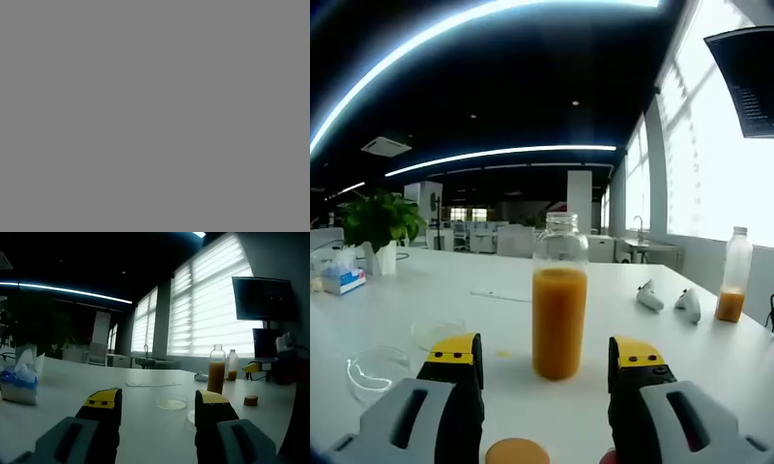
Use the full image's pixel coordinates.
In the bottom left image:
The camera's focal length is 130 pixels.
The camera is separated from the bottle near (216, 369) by 455mm.
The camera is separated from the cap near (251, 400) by 306mm.
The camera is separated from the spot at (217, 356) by 462mm.
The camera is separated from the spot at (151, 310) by 3508mm.
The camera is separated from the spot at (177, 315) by 2390mm.
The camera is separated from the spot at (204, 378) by 777mm.
